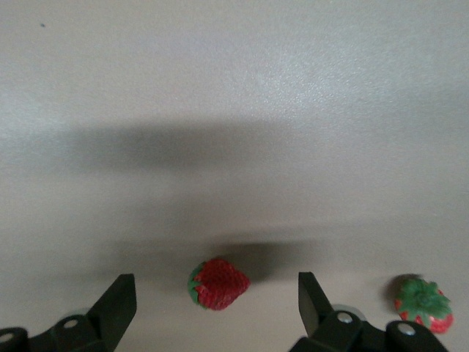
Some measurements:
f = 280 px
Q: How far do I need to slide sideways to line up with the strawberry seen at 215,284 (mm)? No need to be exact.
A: 2 millimetres left
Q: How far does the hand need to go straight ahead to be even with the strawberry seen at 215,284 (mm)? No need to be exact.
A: 11 millimetres
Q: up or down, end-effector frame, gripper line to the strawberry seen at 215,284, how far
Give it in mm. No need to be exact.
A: 8 millimetres down
